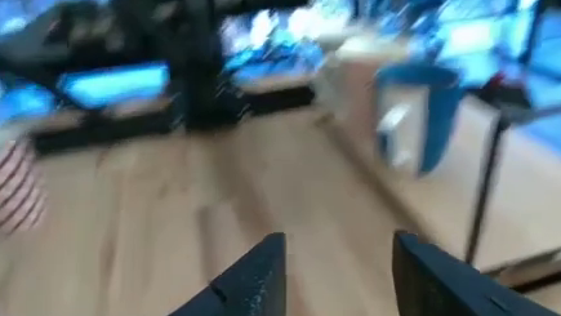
Seen from the camera, point (58, 167) lies at a depth of 62.9 cm.
Point (216, 243) appears at a camera distance of 44.8 cm.
Between point (183, 143) and point (542, 44), the one more in the foreground is point (183, 143).
The real-world distance between point (216, 243) and point (183, 143) is approximately 25.2 cm.
Checking point (395, 214) against point (508, 69), the one with less depth is point (395, 214).
Point (230, 4) and point (395, 214) are 29.6 cm apart.
From where the picture was taken, point (230, 4) is about 47.2 cm away.
